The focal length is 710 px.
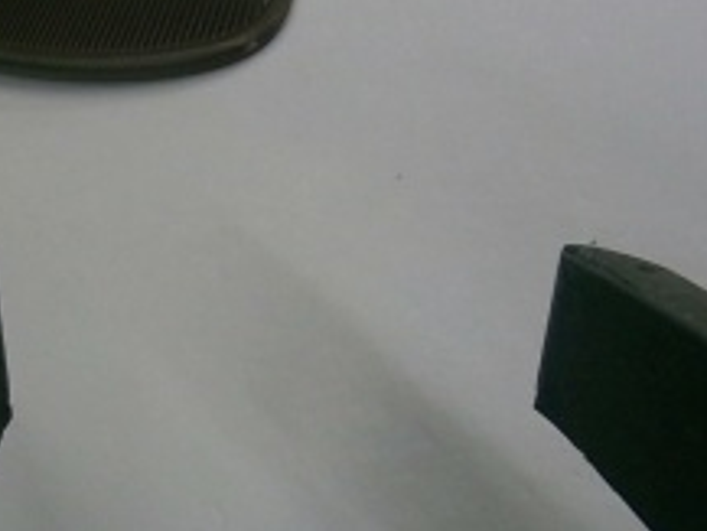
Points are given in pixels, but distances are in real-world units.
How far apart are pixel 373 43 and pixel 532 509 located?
0.126 metres

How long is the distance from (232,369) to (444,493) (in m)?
0.051

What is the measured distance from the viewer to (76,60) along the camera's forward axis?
0.201 meters

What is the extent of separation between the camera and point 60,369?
6.17 inches

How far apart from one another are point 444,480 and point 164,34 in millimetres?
146

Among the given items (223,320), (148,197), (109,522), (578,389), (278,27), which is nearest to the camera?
(578,389)

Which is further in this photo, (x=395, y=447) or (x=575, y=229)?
(x=575, y=229)

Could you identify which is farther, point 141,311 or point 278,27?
point 278,27

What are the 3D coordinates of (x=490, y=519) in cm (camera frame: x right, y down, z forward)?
(2.4, 4.6, 13.2)

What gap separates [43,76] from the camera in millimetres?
205

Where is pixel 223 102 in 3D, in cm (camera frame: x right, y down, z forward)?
(-3.6, -4.5, 19.4)

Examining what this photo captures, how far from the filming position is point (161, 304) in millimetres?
163

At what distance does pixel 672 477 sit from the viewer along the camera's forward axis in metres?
0.088

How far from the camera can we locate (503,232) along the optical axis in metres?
0.164

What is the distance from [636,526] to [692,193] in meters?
0.072

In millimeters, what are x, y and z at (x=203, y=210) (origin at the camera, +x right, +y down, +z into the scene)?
(-38, -14, 176)

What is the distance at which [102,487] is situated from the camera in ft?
0.464

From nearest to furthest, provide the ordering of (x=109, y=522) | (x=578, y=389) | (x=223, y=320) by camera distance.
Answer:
1. (x=578, y=389)
2. (x=109, y=522)
3. (x=223, y=320)

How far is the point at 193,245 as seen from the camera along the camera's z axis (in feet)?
0.560

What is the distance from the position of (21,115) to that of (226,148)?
0.227ft

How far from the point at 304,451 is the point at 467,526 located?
3.3 cm

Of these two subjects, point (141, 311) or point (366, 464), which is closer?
point (366, 464)

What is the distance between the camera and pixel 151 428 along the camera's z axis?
0.147m
